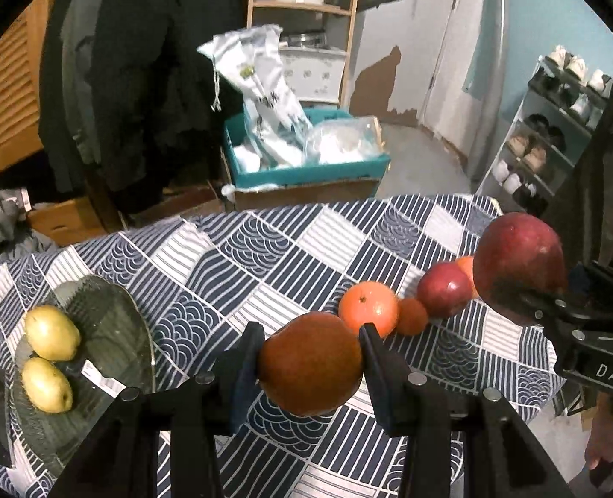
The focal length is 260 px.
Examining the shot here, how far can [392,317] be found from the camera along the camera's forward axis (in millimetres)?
251

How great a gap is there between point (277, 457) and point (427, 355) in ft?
0.684

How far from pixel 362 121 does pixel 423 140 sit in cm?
134.7

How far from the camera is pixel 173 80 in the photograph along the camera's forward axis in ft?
1.428

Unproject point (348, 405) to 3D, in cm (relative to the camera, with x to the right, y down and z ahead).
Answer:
(4.3, 15.8, 23.1)

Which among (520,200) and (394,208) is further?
(520,200)

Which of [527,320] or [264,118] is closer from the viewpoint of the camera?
[527,320]

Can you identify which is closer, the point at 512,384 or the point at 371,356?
the point at 371,356

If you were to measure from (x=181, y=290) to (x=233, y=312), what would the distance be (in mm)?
70

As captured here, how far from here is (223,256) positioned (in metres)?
0.313

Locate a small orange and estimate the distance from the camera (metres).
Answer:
[310,365], 0.088 metres

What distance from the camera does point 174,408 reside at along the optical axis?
63 millimetres

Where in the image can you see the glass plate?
[110,314]

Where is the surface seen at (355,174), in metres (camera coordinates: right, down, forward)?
(0.108, -0.165, 0.561)

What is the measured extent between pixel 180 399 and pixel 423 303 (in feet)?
0.936

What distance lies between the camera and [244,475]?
0.157m

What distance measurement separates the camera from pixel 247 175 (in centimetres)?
47.2

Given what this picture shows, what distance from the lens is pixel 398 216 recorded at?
0.397 meters

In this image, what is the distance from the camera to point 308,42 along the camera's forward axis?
639mm
